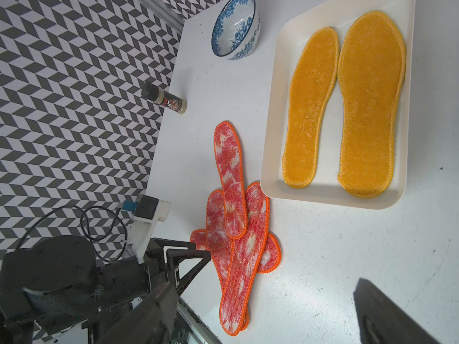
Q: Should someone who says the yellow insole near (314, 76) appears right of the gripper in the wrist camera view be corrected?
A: no
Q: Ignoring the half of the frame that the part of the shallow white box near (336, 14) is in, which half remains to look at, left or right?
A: left
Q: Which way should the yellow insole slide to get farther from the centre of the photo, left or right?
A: right
